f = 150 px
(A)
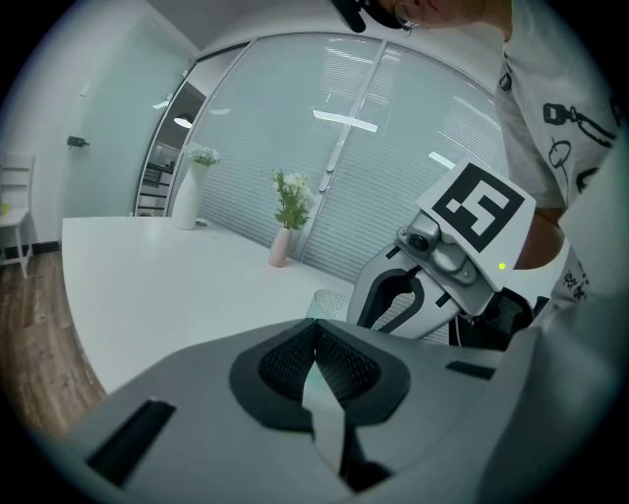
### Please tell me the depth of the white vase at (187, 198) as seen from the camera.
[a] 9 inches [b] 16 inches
[b]

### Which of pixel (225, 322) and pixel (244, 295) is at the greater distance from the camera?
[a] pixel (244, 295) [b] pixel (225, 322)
[a]

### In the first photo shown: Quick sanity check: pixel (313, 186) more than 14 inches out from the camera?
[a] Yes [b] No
[a]

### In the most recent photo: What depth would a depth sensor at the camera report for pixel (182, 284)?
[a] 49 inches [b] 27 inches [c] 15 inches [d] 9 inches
[d]

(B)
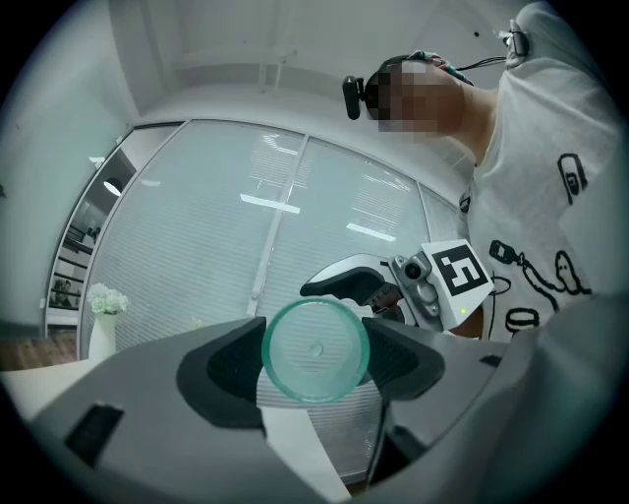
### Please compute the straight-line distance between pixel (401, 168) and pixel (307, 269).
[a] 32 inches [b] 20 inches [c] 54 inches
[c]

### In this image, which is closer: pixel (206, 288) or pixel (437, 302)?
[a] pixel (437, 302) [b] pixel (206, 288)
[a]

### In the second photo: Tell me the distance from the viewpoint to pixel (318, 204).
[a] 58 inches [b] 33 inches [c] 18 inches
[b]

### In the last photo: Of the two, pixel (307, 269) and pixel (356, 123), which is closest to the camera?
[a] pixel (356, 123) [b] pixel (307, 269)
[b]

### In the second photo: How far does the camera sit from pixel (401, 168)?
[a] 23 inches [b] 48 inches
[b]

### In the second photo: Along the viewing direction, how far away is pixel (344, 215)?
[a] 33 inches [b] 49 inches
[a]

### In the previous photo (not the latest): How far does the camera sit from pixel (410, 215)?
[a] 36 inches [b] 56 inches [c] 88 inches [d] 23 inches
[d]

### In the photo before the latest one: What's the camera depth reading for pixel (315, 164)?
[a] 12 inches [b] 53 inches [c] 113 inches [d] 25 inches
[d]

